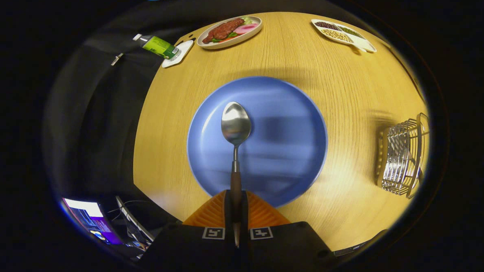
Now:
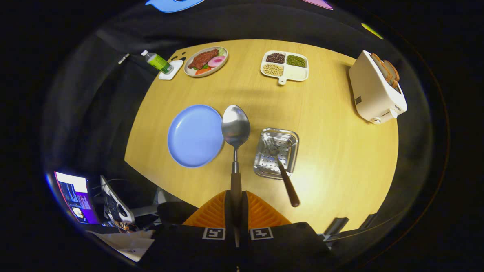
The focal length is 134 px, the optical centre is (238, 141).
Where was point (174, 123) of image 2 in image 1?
[198, 122]
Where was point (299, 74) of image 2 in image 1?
[366, 45]
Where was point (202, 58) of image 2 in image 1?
[223, 28]
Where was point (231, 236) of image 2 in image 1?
on the gripper
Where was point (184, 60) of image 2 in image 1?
[194, 38]
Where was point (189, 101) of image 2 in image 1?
[218, 81]
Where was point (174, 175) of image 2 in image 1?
hidden
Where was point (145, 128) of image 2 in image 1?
[151, 138]
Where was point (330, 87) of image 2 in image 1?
out of view
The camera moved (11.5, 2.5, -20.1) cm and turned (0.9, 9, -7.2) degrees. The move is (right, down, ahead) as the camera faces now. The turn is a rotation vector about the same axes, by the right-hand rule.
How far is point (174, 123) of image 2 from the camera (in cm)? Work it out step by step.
Match in image 1: (198, 122)
Lens distortion: too large to triangulate
Depth ≈ 40.2 cm
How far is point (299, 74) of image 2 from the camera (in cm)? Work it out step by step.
Match in image 1: (366, 45)
Lens distortion: too large to triangulate
Depth ≈ 33.0 cm
